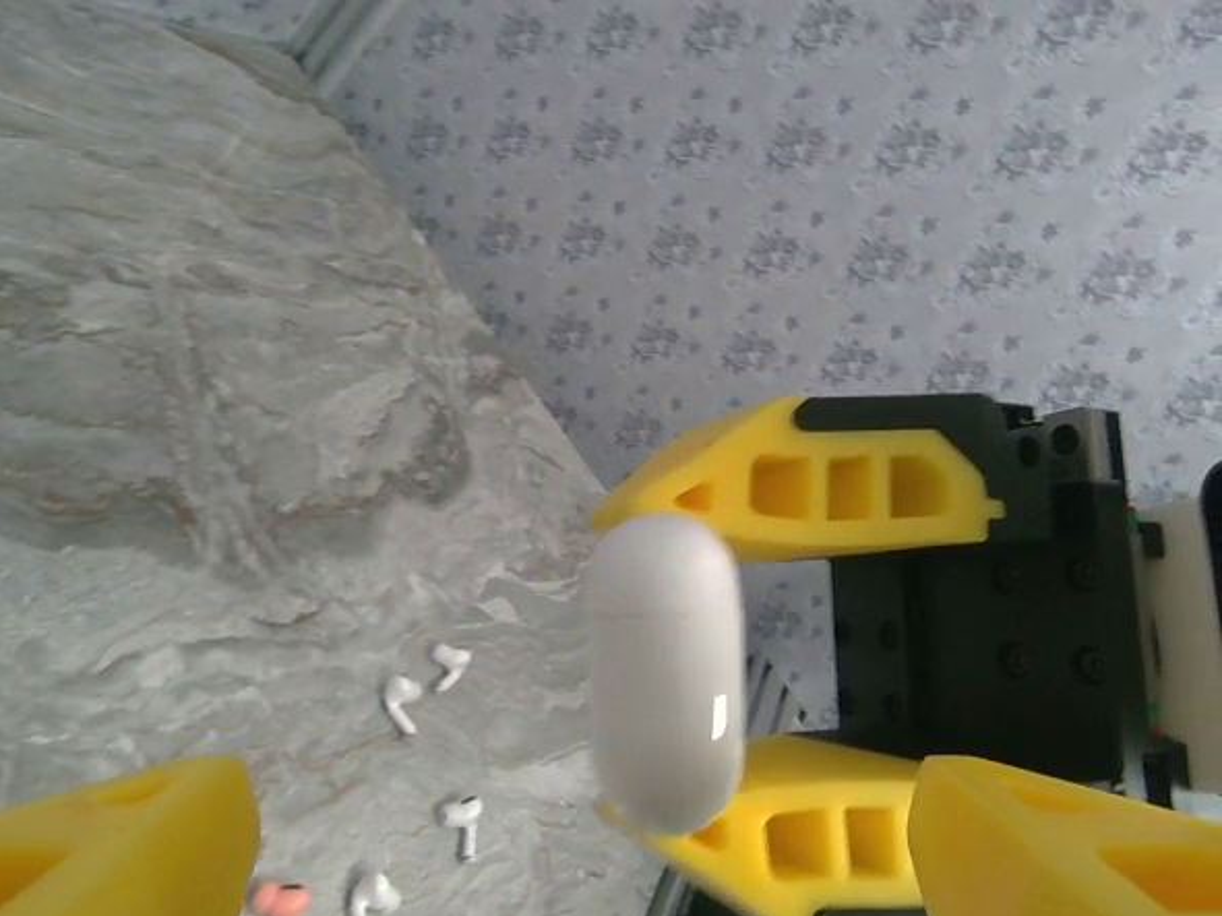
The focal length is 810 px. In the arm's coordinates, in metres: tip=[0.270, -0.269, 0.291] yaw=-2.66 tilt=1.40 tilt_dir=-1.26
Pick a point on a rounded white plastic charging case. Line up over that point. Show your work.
Rounded white plastic charging case: at (664, 673)
Going straight down, the gripper lands: below the picture
Error right in the picture ≈ 0.010 m
Error up in the picture ≈ 0.019 m
Picture right, in the arm's axes = (cos(yaw), sin(yaw)) = (cos(-2.66), sin(-2.66)) = (-0.886, -0.463)
Picture up, in the arm's axes = (-sin(yaw), cos(yaw)) = (0.463, -0.886)
Move = error right · picture right + error up · picture up = 0.010 · (-0.886, -0.463) + 0.019 · (0.463, -0.886) = (0.000, -0.021) m
New position = tip + move = (0.270, -0.269) + (0.000, -0.021) = (0.270, -0.290) m
Length of the move = √(0.000² + (-0.021)²) = 0.021 m
Lined up to begin with (within 0.02 m)? 0.021 ≥ 0.02, so no
